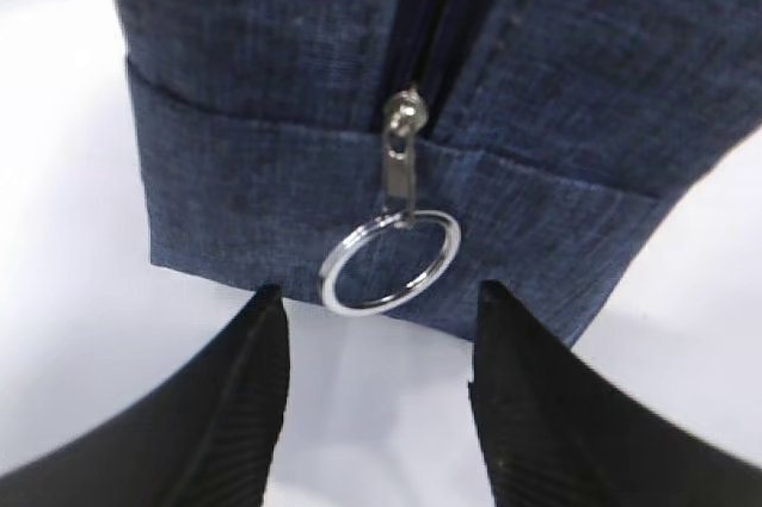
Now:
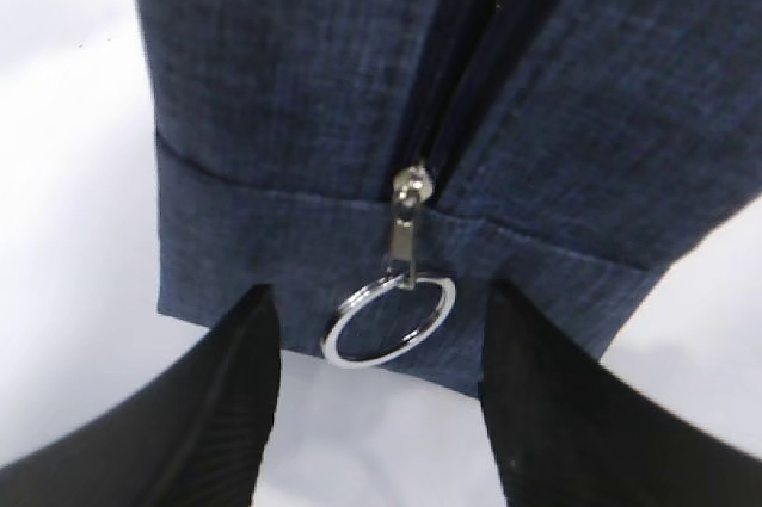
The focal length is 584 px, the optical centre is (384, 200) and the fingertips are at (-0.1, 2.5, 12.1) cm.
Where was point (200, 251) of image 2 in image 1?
[184, 191]
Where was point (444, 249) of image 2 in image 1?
[443, 185]
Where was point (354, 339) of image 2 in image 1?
[352, 282]
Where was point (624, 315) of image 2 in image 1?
[633, 249]
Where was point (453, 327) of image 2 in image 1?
[454, 270]
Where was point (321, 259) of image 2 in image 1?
[312, 197]
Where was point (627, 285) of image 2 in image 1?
[638, 216]
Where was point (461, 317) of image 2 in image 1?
[463, 261]
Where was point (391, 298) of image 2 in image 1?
[390, 238]
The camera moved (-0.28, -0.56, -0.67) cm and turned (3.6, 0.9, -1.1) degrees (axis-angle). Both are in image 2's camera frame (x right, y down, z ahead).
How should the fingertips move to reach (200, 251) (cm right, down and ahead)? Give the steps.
In image 1: (184, 191)
Lens distortion: small
Corrected for the turn = (184, 191) rotated by (-3.6, -0.9, 1.1) degrees = (173, 224)
Shift in x = 173 - 200 = -27 px
Pixels from centre = 173 - 384 = -211 px
Depth = (focal length * move right - pixels from centre * move ahead) / shift = (584 * (-0.28) - (-211) * (-0.67)) / (-27) = (-163.52 - 141.37) / (-27) = -304.89 / (-27) = 11.3 cm
Right of the camera = (x - centre x) * depth / focal length = (200 - 384) * 11.3 / 584 = -3.6 cm
Down from the camera = (y - centre y) * depth / focal length = (251 - 200) * 11.3 / 584 = 1.0 cm
Offset = (right, down, depth) - fingertips = (-3.6, 1.0, 11.3) - (-0.1, 2.5, 12.1) = (-3.5, -1.5, -0.8) cm
Would closing now pinch that exact spot? maybe
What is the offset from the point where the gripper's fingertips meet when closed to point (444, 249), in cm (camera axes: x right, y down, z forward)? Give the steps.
In image 1: (443, 185)
Lens distortion: small
Corrected for the turn = (443, 185) rotated by (-3.6, -0.9, 1.1) degrees = (434, 223)
Shift in y = 223 - 249 = -26 px
Pixels from centre = 223 - 200 = 23 px
Depth = (focal length * move down - pixels from centre * move ahead) / shift = (584 * (-0.56) - 23 * (-0.67)) / (-26) = (-327.04 - (-15.41)) / (-26) = -311.63 / (-26) = 12.0 cm
Right of the camera = (x - centre x) * depth / focal length = (444 - 384) * 12.0 / 584 = 1.2 cm
Down from the camera = (y - centre y) * depth / focal length = (249 - 200) * 12.0 / 584 = 1.0 cm
Offset = (right, down, depth) - fingertips = (1.2, 1.0, 12.0) - (-0.1, 2.5, 12.1) = (1.3, -1.5, -0.1) cm
Would closing now pinch that exact spot? maybe
